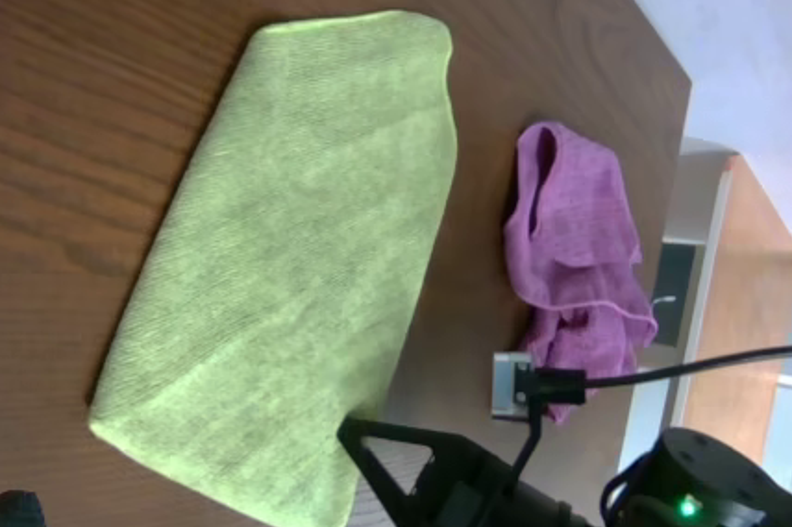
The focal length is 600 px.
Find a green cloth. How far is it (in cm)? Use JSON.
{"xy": [254, 354], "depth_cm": 32.0}
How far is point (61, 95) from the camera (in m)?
0.239
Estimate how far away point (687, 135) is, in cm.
105.3
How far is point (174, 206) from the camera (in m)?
0.281
